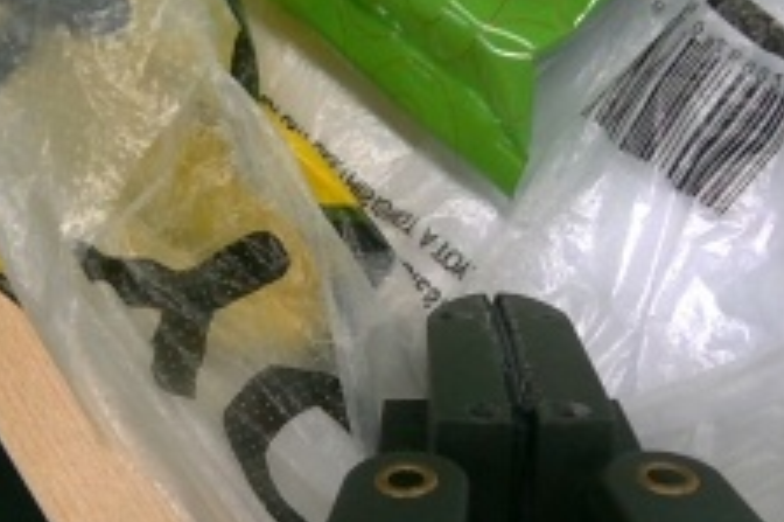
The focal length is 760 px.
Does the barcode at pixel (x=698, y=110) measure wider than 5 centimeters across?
no
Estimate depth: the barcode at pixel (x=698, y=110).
It's 11 centimeters away.
